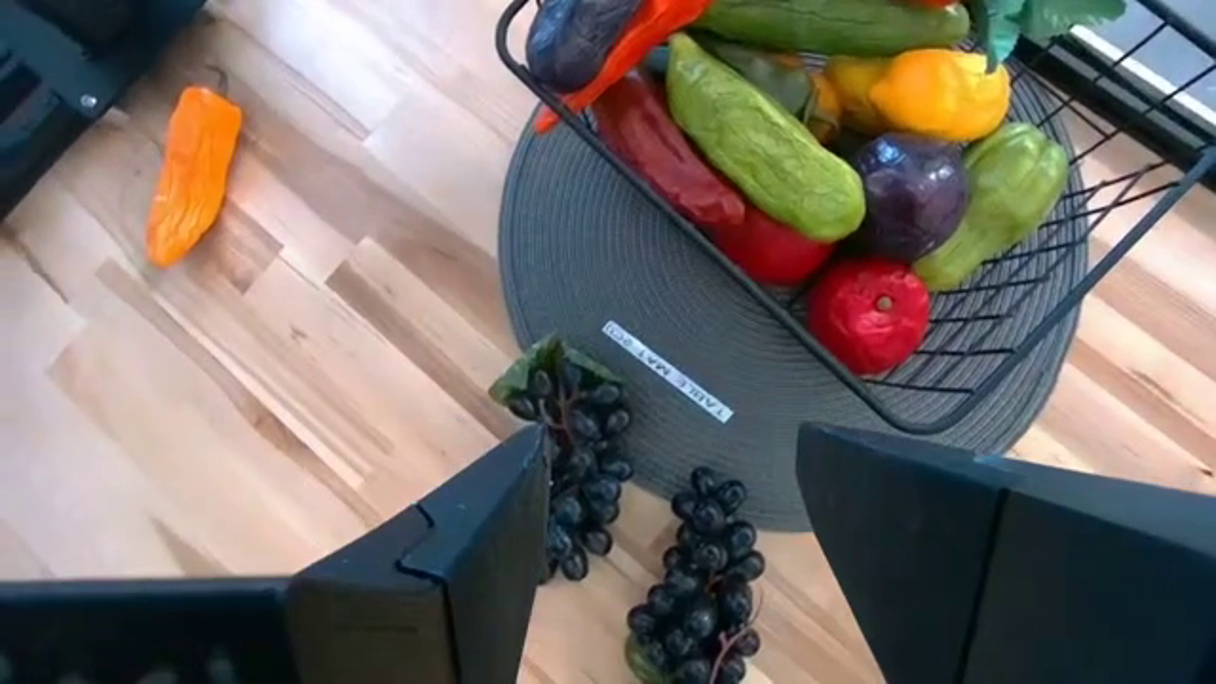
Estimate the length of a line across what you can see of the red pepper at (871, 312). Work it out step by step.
True size ≈ 6.3 cm
Edge pixels: (829, 270), (911, 352)
Size in the image = √((911 − 829)² + (352 − 270)²) = 116 px
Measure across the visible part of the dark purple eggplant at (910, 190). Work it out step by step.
True size ≈ 6.3 cm
Edge pixels: (909, 135), (913, 260)
Size in the image = √((913 − 909)² + (260 − 135)²) = 125 px
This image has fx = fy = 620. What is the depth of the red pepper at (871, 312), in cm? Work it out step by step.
Depth = focal length × true size ÷ size in the image = 620 × 6.3 ÷ 116 = 33.7 cm
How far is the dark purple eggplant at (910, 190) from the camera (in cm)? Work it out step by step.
Depth = focal length × true size ÷ size in the image = 620 × 6.3 ÷ 125 = 31.2 cm
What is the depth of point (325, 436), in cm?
41.0
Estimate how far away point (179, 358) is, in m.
0.424
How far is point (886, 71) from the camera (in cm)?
33.6
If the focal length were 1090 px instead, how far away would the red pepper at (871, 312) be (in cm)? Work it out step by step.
Depth = focal length × true size ÷ size in the image = 1090 × 6.3 ÷ 116 = 59.2 cm
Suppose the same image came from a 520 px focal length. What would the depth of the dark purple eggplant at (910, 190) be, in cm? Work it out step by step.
Depth = focal length × true size ÷ size in the image = 520 × 6.3 ÷ 125 = 26.2 cm
